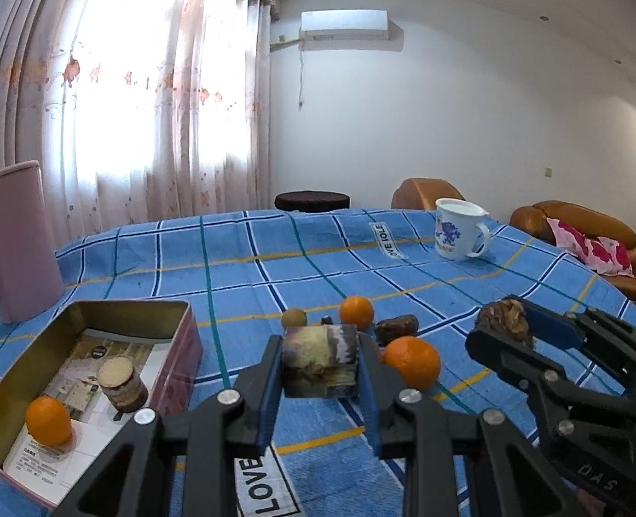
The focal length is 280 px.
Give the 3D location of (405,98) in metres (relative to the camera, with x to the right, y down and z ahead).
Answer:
(0.789, -1.465, 2.174)

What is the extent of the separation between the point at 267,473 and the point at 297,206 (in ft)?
6.81

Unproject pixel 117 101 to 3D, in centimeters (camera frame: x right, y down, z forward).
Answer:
(-88.0, -70.4, 85.8)

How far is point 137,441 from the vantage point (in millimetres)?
51

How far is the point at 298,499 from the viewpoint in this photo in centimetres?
11.0

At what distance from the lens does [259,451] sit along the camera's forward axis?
0.203ft

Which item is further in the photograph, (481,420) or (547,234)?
(547,234)

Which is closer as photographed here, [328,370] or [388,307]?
[328,370]

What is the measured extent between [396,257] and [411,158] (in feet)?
7.25

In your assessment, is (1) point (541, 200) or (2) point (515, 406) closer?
(2) point (515, 406)

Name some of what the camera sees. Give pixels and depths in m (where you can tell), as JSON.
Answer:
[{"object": "small brown fruit", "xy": [292, 318], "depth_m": 0.258}, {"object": "pink kettle", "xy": [10, 239]}, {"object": "blue checked tablecloth", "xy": [282, 262], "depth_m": 0.425}, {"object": "open tin box", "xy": [75, 372]}]

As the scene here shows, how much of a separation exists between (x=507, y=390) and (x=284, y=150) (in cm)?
265.7

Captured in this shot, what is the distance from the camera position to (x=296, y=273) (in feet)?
1.29

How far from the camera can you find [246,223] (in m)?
0.46

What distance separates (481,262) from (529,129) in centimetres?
269.5

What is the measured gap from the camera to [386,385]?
82 mm

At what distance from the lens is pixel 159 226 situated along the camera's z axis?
425 mm

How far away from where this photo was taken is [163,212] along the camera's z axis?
1.29 metres
